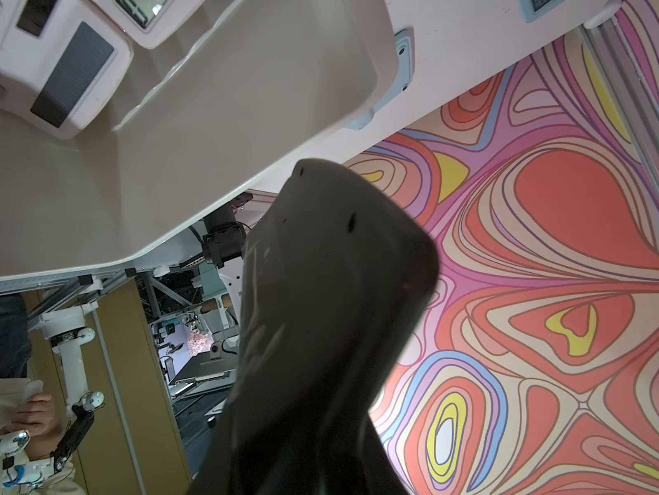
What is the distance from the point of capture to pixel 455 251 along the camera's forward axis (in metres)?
0.69

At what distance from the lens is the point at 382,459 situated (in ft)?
0.21

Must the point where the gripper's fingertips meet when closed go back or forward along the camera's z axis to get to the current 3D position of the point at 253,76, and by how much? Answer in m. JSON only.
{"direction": "forward", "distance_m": 0.102}

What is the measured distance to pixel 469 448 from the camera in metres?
0.71

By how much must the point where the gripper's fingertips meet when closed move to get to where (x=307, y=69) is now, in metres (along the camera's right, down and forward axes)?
(-0.011, -0.158, 0.083)

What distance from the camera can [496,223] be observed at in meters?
0.66

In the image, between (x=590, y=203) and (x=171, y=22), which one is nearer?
(x=171, y=22)

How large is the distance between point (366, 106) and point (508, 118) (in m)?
0.63

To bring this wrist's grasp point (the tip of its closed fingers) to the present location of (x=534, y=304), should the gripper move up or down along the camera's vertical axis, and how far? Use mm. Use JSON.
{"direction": "down", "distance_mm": 70}

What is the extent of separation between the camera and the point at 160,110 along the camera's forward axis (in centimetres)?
23.3

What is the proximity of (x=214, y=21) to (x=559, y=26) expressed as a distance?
0.60 metres

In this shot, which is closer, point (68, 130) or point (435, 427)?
point (68, 130)

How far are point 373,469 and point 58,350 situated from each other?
127.2cm

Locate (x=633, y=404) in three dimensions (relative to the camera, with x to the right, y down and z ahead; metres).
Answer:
(0.615, 0.298, 0.590)

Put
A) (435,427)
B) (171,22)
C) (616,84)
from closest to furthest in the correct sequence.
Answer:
(171,22) → (616,84) → (435,427)

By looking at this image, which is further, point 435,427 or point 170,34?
point 435,427

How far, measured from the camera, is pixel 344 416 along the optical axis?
0.192 ft

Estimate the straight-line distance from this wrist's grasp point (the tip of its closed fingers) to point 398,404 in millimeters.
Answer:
779

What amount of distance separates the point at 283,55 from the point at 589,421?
864 mm

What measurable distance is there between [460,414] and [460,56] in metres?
0.73

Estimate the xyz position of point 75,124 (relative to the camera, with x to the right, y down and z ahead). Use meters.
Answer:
(-0.212, -0.096, 0.219)

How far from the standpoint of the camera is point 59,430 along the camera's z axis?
2.484 feet

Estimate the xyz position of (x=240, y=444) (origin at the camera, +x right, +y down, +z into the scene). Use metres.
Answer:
(-0.020, 0.041, 0.062)

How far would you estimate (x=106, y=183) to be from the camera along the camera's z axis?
252 millimetres

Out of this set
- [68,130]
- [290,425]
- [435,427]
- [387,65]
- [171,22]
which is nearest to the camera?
[290,425]

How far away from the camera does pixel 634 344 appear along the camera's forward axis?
0.58 meters

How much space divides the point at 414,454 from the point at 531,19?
88.4 centimetres
